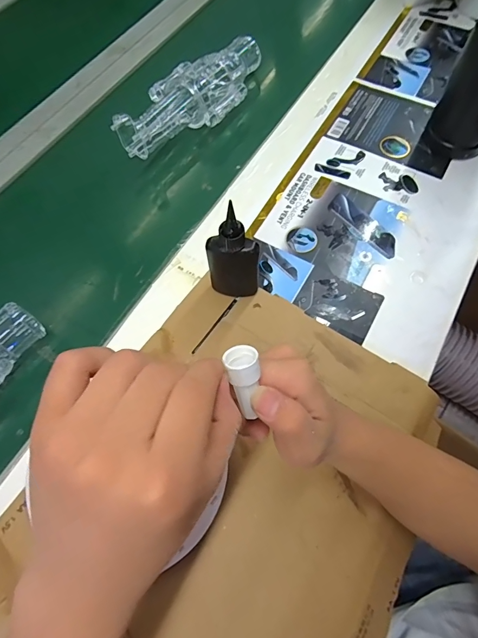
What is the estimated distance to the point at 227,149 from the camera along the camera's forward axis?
62.8 cm

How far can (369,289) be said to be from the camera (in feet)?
1.475

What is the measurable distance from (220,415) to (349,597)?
25.7 cm

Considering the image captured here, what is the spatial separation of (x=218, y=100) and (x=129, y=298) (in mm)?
341

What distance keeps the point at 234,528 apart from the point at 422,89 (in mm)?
703

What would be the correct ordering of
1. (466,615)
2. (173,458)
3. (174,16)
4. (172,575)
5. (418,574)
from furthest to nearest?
(174,16)
(418,574)
(466,615)
(172,575)
(173,458)

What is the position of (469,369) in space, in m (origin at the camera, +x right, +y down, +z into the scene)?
(0.623, 0.137, 0.978)

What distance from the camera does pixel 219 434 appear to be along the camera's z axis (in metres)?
0.190

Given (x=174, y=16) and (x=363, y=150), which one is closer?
(x=363, y=150)

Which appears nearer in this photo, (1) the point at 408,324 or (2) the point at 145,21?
(1) the point at 408,324

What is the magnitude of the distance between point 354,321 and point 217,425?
28.4cm

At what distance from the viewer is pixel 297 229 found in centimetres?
48.8

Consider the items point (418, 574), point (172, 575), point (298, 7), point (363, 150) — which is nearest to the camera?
point (172, 575)

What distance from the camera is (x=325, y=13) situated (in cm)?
104.0

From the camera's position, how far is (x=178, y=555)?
1.080ft

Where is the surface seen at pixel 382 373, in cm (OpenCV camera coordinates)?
(15.7, 6.0, 39.6)

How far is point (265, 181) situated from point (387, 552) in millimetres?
473

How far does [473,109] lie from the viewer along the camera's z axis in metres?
0.474

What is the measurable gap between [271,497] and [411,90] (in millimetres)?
653

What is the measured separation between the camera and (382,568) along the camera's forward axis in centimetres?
34.0

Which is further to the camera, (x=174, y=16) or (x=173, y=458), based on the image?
(x=174, y=16)

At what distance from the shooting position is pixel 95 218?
1.941 feet

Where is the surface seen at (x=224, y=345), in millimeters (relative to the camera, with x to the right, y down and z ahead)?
(-17, 31, 417)
